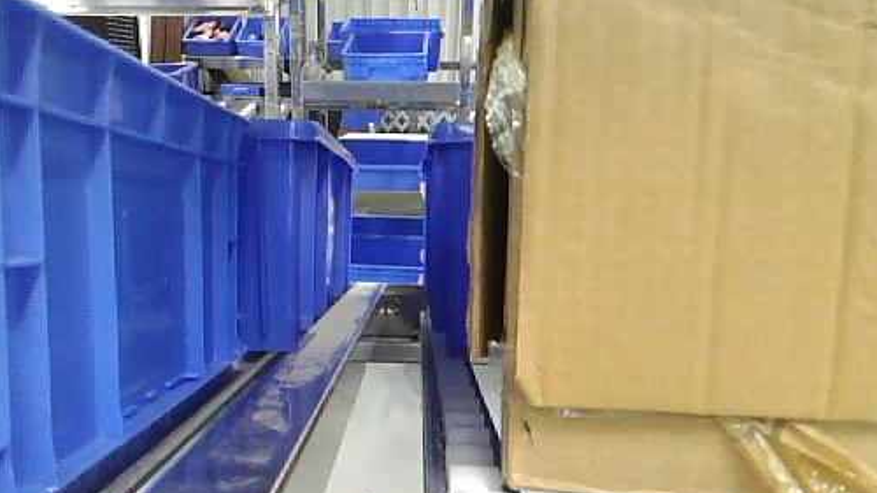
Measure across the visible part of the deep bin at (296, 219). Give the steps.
Physical span ≈ 16.8 cm
Edge pixels: (292, 346), (300, 121)
Span in pixels = √((300 - 292)² + (346 - 121)²) = 225 px
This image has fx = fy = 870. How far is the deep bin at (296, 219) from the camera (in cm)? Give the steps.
Depth = focal length × physical span / span in pixels = 870 × 16.8 / 225 = 65.0 cm
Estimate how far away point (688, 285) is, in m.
0.30
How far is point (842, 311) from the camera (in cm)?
29.8
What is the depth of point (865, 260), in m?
0.29
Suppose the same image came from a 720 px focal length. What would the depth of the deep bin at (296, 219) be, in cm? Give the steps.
Depth = focal length × physical span / span in pixels = 720 × 16.8 / 225 = 53.8 cm
